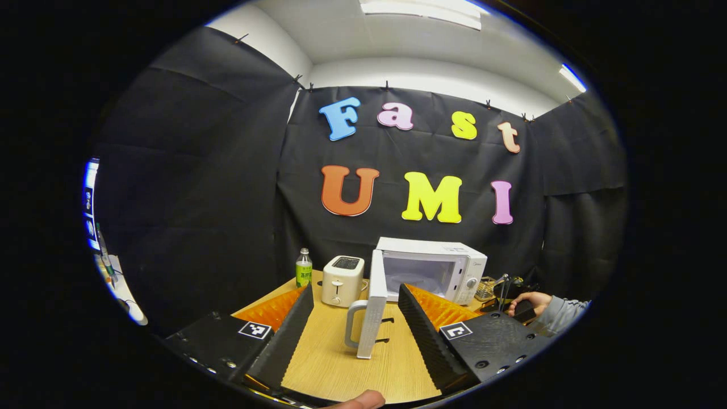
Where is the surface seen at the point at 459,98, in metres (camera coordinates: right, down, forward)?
(0.696, -0.887, 0.934)

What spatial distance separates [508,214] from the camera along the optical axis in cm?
81.9

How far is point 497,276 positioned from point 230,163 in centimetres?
164.5

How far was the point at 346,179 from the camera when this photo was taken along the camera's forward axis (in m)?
0.965

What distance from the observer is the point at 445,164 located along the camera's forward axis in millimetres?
937

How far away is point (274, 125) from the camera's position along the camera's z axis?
0.872 meters

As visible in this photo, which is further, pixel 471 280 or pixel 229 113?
pixel 229 113

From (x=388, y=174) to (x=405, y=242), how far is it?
43.2 cm

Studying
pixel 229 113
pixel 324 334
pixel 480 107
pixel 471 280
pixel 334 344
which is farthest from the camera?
pixel 480 107

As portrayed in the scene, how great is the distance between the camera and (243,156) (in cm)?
73.6

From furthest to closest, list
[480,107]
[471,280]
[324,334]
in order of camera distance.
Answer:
[480,107] → [471,280] → [324,334]

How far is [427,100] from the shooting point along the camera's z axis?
37.56 inches

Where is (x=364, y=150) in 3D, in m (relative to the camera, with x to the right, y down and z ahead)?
(0.015, -0.369, 0.978)

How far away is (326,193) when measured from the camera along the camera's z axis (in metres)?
0.963

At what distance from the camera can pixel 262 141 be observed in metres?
0.828

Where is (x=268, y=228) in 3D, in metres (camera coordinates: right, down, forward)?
(-0.517, 0.127, 0.914)

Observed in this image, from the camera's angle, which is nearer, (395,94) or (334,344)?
(334,344)

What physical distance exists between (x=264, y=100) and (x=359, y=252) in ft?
3.678

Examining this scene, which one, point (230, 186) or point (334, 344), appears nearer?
point (334, 344)

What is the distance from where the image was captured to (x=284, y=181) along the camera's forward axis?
975mm

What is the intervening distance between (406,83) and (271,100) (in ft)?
3.093

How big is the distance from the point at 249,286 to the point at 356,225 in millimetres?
720

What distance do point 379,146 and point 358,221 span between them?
0.491 meters
